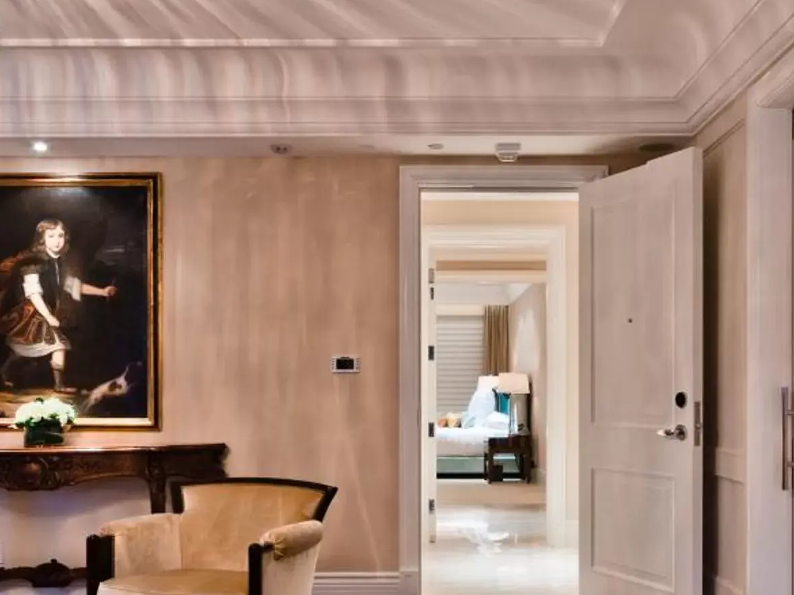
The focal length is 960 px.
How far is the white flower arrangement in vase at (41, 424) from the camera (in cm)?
503.1
